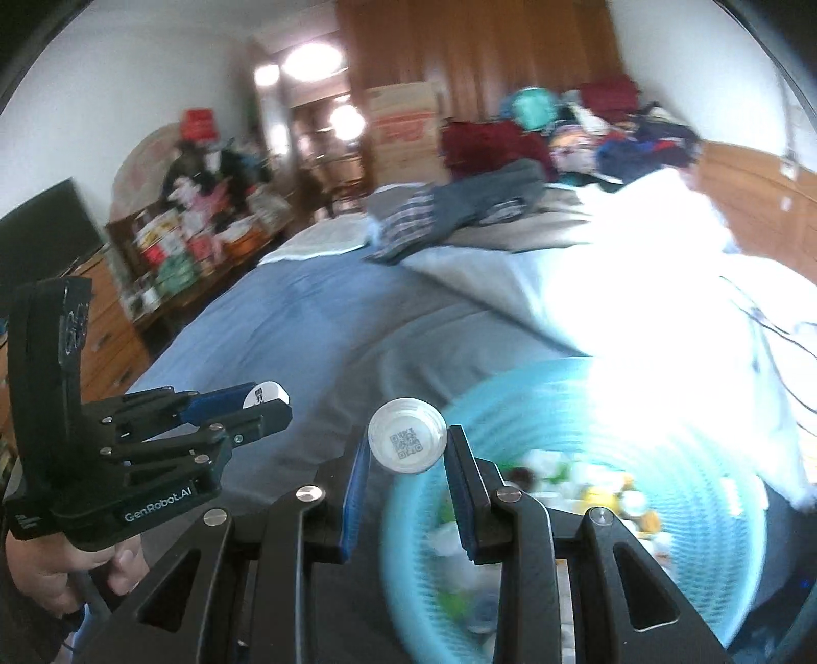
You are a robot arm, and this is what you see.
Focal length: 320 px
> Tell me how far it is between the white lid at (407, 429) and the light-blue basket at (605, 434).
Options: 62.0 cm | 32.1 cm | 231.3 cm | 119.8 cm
32.1 cm
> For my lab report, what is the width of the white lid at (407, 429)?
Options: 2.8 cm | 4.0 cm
2.8 cm
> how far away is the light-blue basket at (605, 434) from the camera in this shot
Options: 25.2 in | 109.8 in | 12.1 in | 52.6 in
12.1 in
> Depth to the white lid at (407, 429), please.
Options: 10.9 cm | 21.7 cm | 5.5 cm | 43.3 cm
10.9 cm
